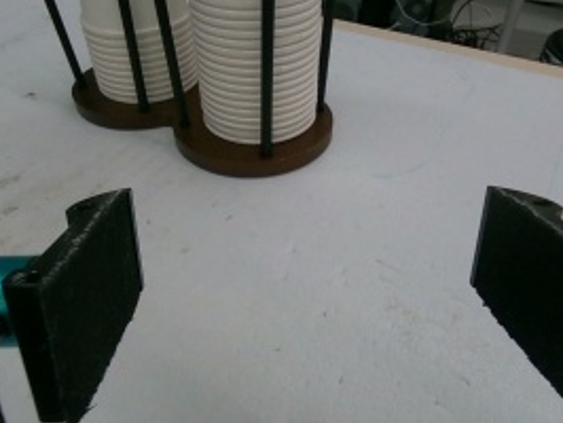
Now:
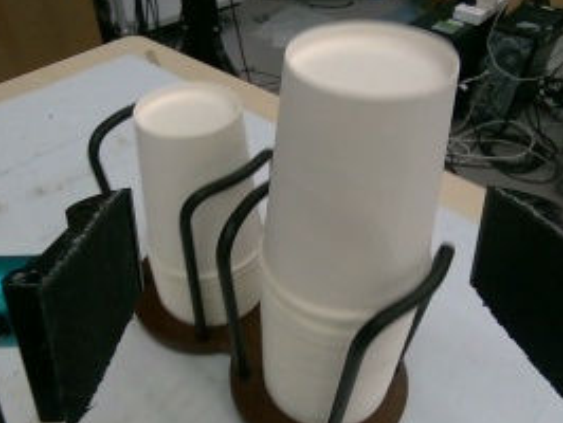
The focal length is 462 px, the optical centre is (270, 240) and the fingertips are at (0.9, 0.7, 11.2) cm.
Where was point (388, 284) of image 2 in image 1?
out of view
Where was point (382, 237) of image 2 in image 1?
out of view
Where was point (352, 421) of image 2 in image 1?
[286, 136]
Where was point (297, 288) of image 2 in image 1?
out of view
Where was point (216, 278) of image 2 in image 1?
[156, 33]
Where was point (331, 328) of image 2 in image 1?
out of view
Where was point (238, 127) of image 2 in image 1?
out of view
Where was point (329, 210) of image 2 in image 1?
out of view
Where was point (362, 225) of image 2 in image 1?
out of view
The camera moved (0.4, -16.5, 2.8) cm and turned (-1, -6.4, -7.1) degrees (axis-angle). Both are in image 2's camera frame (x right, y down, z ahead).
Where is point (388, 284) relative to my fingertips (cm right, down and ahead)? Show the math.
Match in image 1: out of view, so can't triangulate
Depth by eye ≈ 17.4 cm
Right of the camera = (x − centre x) × depth / focal length = (388 − 270) × 17.4 / 462 = 4.4 cm
Down from the camera = (y − centre y) × depth / focal length = (284 − 240) × 17.4 / 462 = 1.7 cm
From the fingertips = (right, down, depth) − fingertips = (4.4, 1.7, 17.4) − (0.9, 0.7, 11.2) = (3.5, 1.0, 6.2) cm
Between the fingers? no
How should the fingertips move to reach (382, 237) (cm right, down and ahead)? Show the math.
Match in image 1: out of view, so can't triangulate
Depth by eye ≈ 15.9 cm
Right of the camera = (x − centre x) × depth / focal length = (382 − 270) × 15.9 / 462 = 3.9 cm
Down from the camera = (y − centre y) × depth / focal length = (237 − 240) × 15.9 / 462 = -0.1 cm
From the fingertips = (right, down, depth) − fingertips = (3.9, -0.1, 15.9) − (0.9, 0.7, 11.2) = (3.0, -0.8, 4.7) cm
Between the fingers? no
